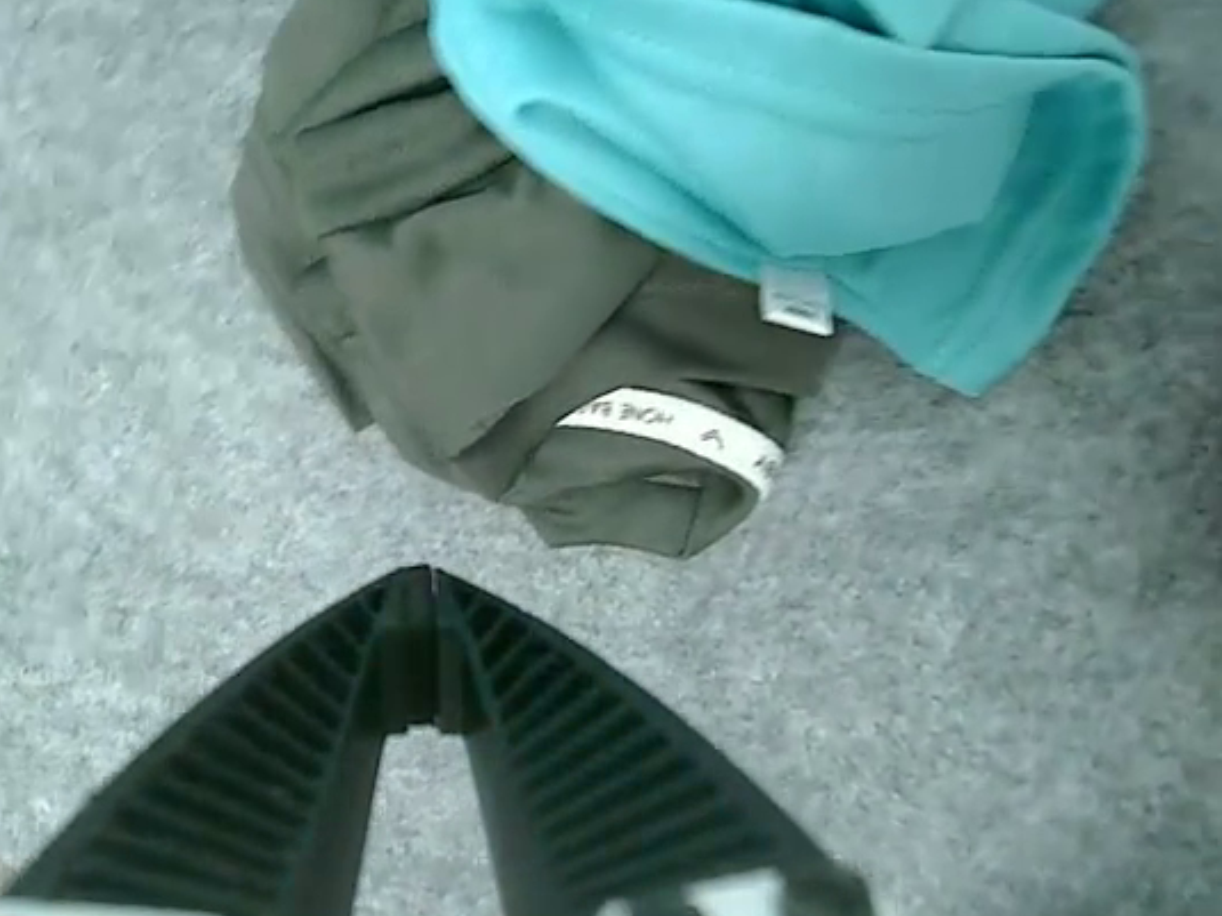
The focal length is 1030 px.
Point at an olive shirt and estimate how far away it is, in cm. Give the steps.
Location: (476, 309)
Opposite edges: (267, 51), (735, 524)
Apparent size = sqrt((735 - 267)**2 + (524 - 51)**2) = 665 px
True size ~ 14.4 cm
Depth = focal length * true size / apparent size = 1030 * 14.4 / 665 = 22.3 cm
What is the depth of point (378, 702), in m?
0.115
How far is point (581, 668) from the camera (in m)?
0.110
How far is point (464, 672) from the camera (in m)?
0.115
